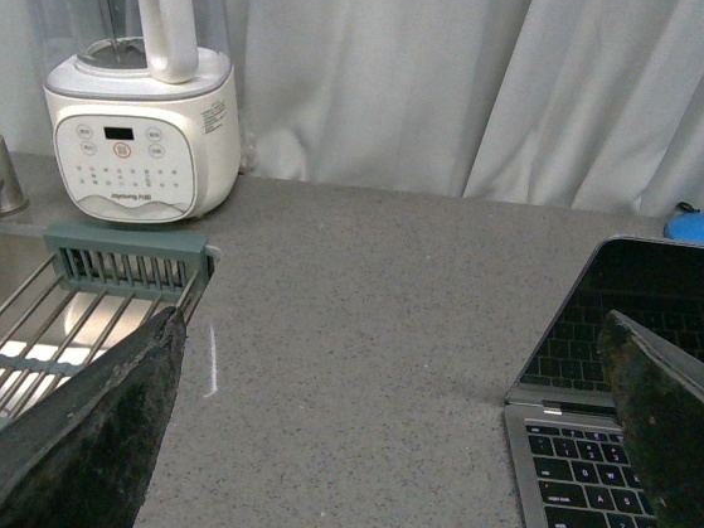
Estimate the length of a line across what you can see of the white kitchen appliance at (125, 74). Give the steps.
Physical size ≈ 20.4 cm
Endpoints: (45, 85), (229, 62)
Apparent size = √((229 - 45)² + (85 - 62)²) = 185 px
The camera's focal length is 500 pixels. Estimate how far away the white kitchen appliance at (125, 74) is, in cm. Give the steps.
Depth = focal length × physical size / apparent size = 500 × 20.4 / 185 = 55.1 cm
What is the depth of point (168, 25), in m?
0.506
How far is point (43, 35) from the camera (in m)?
0.544
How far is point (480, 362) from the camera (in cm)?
47.5
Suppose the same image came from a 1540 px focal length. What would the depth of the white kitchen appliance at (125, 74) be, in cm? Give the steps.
Depth = focal length × physical size / apparent size = 1540 × 20.4 / 185 = 169.8 cm
